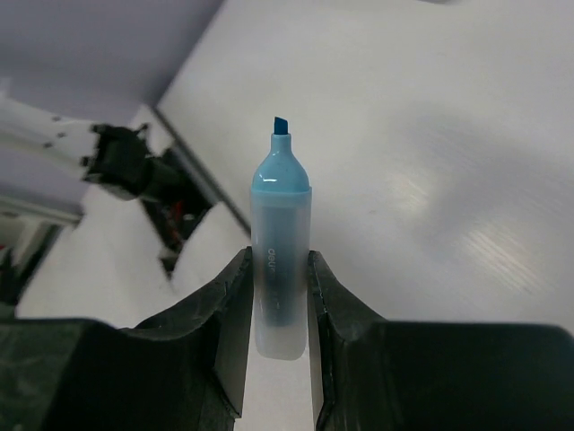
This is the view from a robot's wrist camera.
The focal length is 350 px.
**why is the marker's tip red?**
The tip isn't red, it's dark blue.

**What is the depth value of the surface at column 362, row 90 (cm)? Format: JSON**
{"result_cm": 40.0}

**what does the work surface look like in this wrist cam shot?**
It's a plain, smooth white surface, like a tabletop, with some soft reflections.

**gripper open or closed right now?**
It's closed on the marker, with a finger on each side of it.

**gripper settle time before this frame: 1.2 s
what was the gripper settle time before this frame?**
1.2 s

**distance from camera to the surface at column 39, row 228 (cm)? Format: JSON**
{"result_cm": 88.3}

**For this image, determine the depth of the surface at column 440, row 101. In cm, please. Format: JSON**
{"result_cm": 33.9}

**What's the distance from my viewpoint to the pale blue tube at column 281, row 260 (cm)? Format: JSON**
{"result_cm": 14.0}

